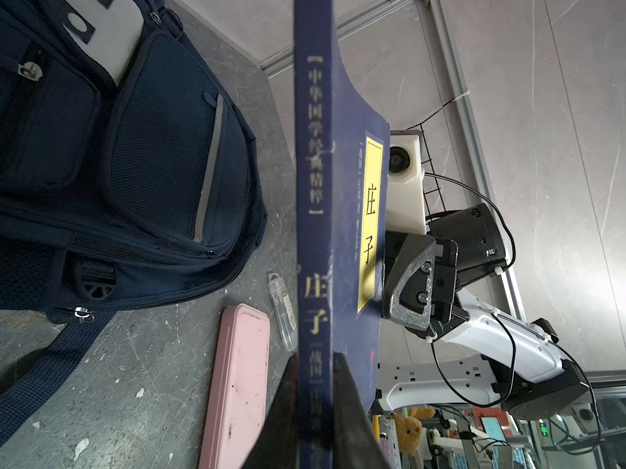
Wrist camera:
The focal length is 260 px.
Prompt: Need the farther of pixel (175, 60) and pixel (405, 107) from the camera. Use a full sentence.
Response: Of pixel (175, 60) and pixel (405, 107), the more distant from the viewpoint is pixel (405, 107).

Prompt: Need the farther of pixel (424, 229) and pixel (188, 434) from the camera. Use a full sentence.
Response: Of pixel (424, 229) and pixel (188, 434), the more distant from the viewpoint is pixel (188, 434).

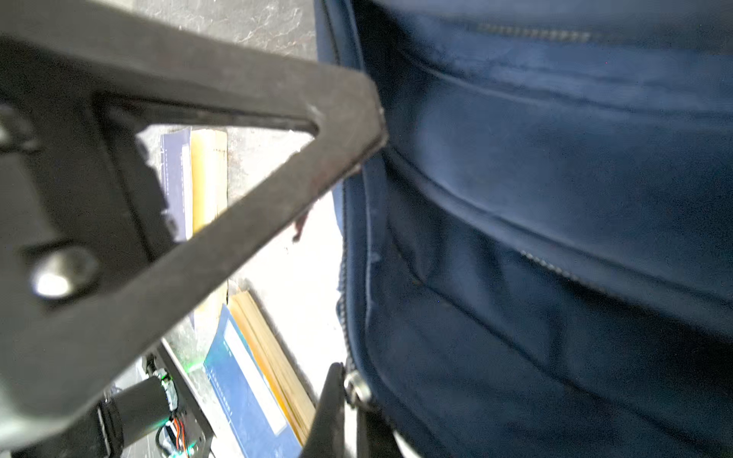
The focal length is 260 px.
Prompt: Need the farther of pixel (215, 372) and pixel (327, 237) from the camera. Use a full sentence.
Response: Of pixel (215, 372) and pixel (327, 237), the more distant from the viewpoint is pixel (215, 372).

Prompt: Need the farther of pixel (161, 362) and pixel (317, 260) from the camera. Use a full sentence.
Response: Of pixel (161, 362) and pixel (317, 260), the more distant from the viewpoint is pixel (161, 362).

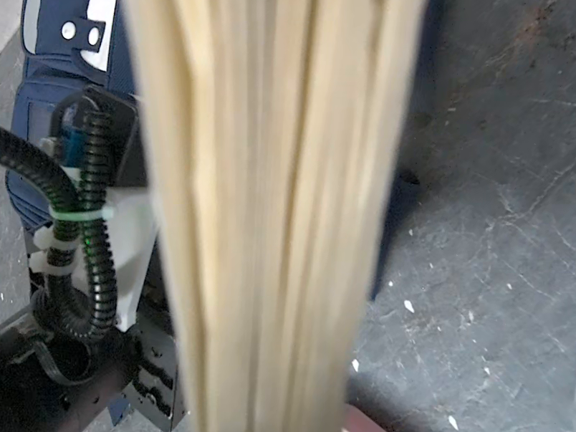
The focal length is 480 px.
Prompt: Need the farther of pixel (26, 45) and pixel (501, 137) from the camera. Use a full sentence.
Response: Of pixel (26, 45) and pixel (501, 137), the more distant from the viewpoint is pixel (26, 45).

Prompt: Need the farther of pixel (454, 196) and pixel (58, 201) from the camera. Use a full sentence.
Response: Of pixel (454, 196) and pixel (58, 201), the more distant from the viewpoint is pixel (454, 196).

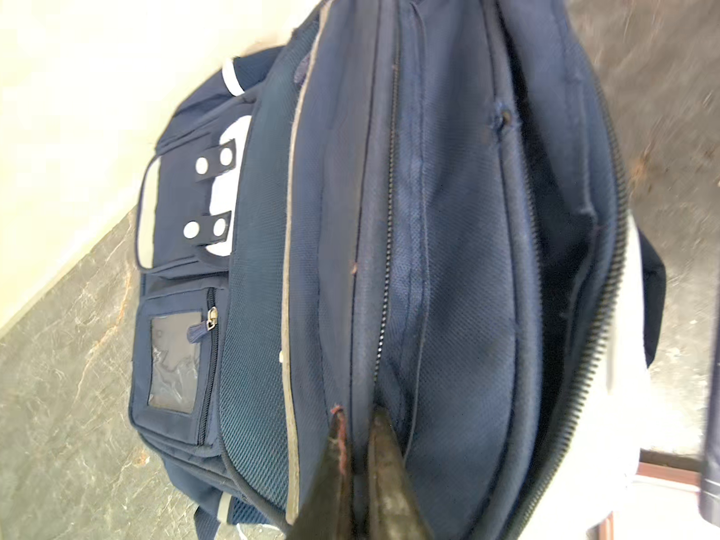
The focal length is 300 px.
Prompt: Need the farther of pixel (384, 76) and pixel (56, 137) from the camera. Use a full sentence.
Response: Of pixel (384, 76) and pixel (56, 137), the more distant from the viewpoint is pixel (56, 137).

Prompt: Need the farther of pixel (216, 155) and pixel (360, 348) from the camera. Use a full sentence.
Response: Of pixel (216, 155) and pixel (360, 348), the more distant from the viewpoint is pixel (216, 155).

